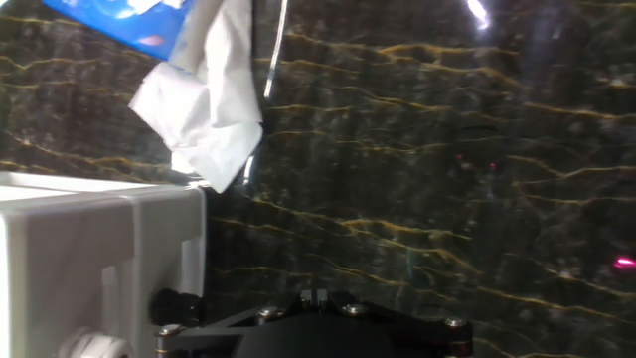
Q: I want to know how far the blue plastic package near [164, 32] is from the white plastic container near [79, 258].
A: 20 cm
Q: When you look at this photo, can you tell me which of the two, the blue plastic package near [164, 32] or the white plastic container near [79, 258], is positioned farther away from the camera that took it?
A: the blue plastic package
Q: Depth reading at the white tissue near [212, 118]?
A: 36 cm
